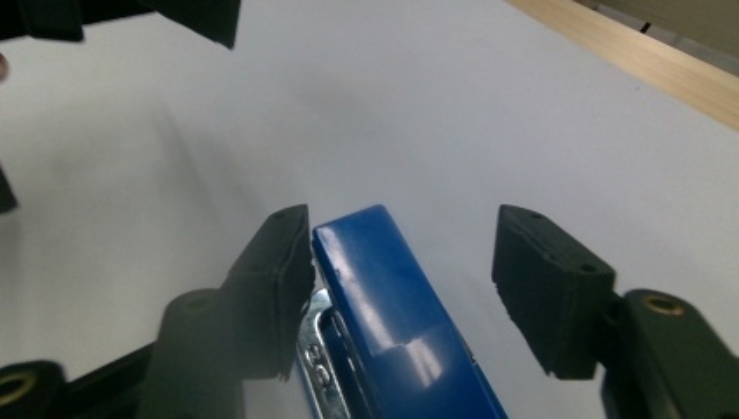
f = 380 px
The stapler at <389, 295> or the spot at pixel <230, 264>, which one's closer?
stapler at <389, 295>
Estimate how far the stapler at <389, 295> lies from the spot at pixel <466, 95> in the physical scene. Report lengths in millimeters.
185
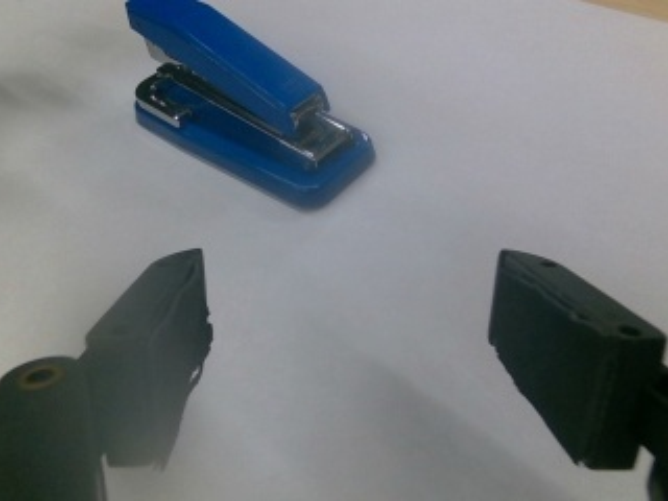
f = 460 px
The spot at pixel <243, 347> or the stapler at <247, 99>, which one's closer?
spot at pixel <243, 347>
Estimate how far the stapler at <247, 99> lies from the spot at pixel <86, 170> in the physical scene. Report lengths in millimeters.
96
